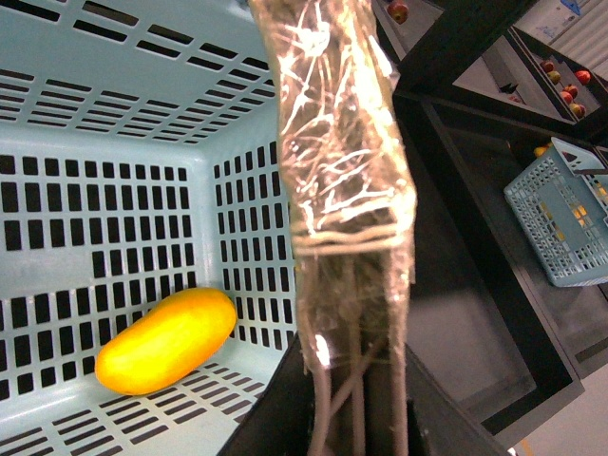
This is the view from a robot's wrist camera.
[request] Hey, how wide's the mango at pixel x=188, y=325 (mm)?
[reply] 55 millimetres.
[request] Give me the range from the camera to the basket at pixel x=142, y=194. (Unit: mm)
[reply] 319 millimetres.
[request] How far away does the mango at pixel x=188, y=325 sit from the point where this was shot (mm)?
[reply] 286 millimetres.
